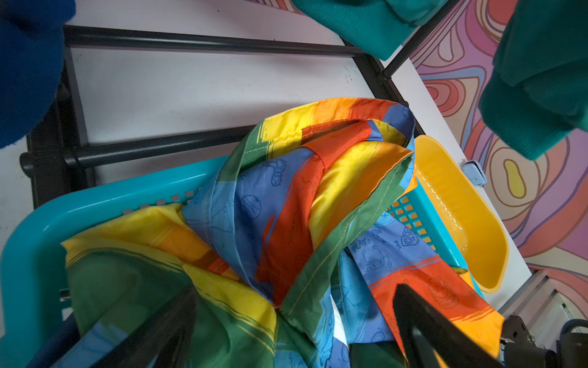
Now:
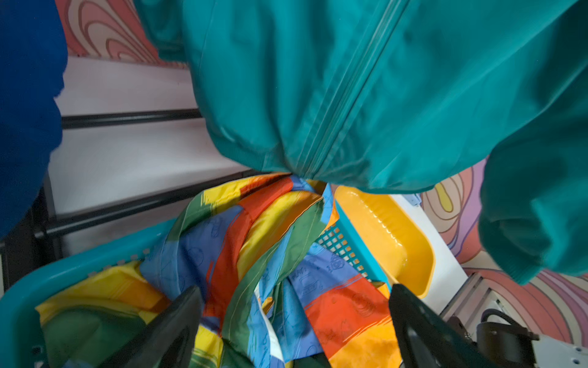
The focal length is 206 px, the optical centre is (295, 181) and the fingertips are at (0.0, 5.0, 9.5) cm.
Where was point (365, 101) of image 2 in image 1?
out of view
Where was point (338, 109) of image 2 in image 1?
out of view
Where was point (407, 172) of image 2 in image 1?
out of view
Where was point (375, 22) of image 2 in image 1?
out of view
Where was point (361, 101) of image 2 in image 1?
out of view
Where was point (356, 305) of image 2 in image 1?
[434, 292]
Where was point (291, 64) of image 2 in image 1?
out of view
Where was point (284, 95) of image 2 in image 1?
out of view
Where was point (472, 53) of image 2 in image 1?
out of view
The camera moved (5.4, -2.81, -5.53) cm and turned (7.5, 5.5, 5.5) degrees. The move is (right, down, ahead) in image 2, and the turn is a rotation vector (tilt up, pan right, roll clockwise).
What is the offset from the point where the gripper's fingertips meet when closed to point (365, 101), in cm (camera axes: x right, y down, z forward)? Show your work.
Same point in image 1: out of view, so can't triangulate
Depth ≈ 15.3 cm
Right of the camera ≈ 5.2 cm
Down from the camera ≈ -5.6 cm
From the fingertips = (right, down, depth) − fingertips = (5.2, -5.6, 15.3) − (0.0, 5.0, 9.5) = (5.2, -10.6, 5.8) cm
If I closed now, would that point be between the fingertips? no
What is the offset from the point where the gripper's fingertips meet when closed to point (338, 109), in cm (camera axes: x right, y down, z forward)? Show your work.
Same point in image 1: out of view, so can't triangulate
Depth ≈ 15.5 cm
Right of the camera ≈ 3.3 cm
Down from the camera ≈ -5.1 cm
From the fingertips = (right, down, depth) − fingertips = (3.3, -5.1, 15.5) − (0.0, 5.0, 9.5) = (3.3, -10.1, 6.0) cm
If I closed now, would that point be between the fingertips? no
